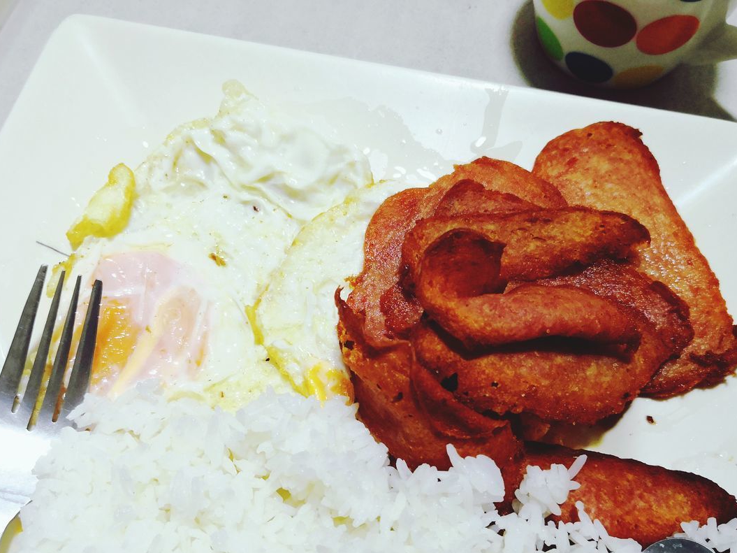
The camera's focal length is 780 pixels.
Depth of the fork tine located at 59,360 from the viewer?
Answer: 24.5 cm
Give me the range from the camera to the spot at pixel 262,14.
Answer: 34.8 cm
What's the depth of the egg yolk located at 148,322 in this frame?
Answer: 26.4 cm
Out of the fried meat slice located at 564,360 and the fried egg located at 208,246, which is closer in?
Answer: The fried meat slice
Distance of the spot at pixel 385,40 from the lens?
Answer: 34.1 cm
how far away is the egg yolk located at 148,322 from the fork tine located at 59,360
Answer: 3.2 cm
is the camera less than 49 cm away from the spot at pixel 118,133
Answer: Yep
